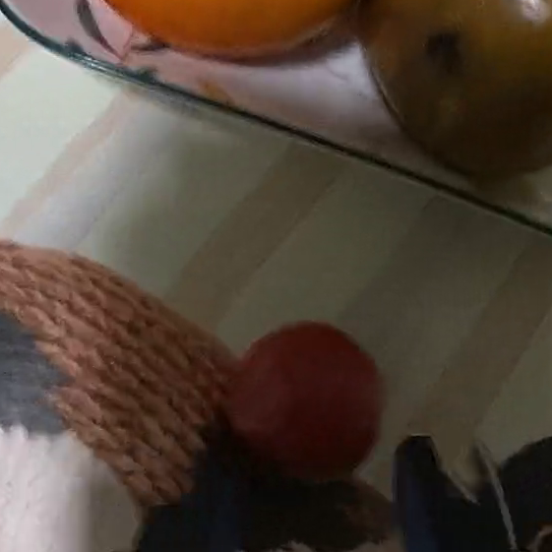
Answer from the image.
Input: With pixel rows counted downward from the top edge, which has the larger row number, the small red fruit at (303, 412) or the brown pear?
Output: the small red fruit
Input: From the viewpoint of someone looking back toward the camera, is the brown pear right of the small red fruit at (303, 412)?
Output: no
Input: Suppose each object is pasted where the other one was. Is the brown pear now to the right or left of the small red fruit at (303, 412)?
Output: left
